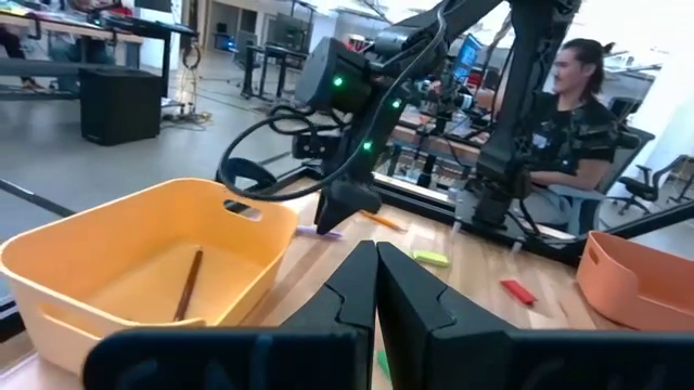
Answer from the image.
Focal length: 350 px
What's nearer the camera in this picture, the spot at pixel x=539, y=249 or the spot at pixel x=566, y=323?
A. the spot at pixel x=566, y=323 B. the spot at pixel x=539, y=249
A
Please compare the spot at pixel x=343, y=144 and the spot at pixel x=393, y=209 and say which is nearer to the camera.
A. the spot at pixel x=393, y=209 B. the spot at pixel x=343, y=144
B
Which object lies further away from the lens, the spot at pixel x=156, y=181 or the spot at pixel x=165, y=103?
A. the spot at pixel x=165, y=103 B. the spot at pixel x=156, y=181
A
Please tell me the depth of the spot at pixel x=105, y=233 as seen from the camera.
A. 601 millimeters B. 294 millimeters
B
